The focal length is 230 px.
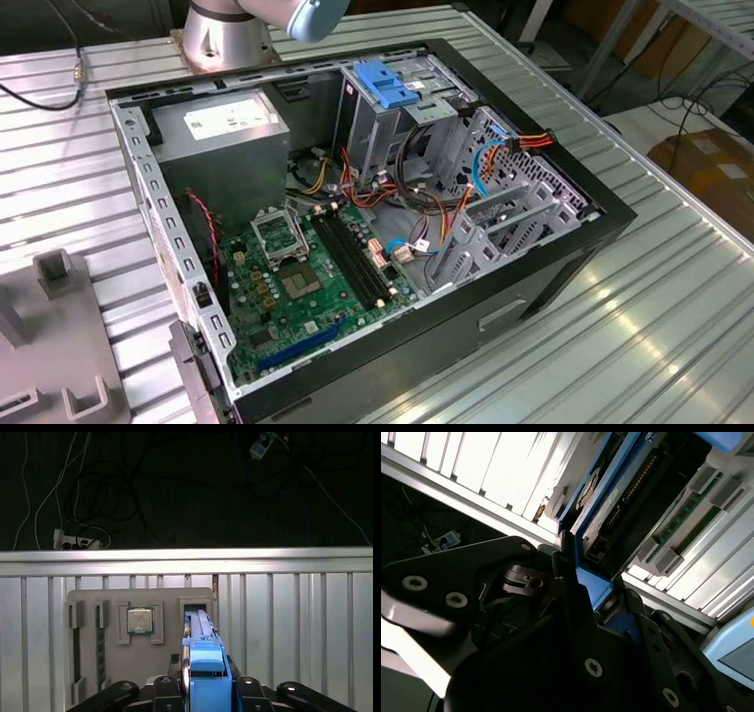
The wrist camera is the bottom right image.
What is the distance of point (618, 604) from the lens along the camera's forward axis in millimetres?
124

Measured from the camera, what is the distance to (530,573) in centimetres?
10.7

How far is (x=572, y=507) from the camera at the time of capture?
213 millimetres

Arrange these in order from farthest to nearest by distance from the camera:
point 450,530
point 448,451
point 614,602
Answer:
1. point 450,530
2. point 448,451
3. point 614,602

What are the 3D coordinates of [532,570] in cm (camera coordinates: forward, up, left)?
(10.7, 0.0, 1.6)

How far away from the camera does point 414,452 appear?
28.8 cm

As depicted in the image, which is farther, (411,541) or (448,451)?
(411,541)

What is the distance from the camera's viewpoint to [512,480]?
0.992 feet

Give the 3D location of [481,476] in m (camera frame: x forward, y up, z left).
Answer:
(0.301, 0.124, 0.112)

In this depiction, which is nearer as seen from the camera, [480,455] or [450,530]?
[480,455]

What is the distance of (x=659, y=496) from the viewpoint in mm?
116

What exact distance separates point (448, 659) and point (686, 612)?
0.426 metres

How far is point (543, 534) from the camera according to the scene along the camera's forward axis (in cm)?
34.0

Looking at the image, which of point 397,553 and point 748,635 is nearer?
point 748,635

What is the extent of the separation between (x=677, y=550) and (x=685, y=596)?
4.18 inches

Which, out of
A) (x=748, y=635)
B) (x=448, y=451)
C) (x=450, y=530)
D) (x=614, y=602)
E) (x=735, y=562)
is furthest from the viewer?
(x=450, y=530)

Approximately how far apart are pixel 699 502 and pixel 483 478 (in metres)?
0.274

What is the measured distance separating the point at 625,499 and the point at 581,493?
9.4cm

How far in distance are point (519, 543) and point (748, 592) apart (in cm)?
42.4

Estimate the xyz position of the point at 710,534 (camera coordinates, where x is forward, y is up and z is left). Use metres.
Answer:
(0.330, 0.053, -0.208)

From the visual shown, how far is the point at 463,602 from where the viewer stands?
0.068m

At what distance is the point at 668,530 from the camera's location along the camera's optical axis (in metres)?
0.307
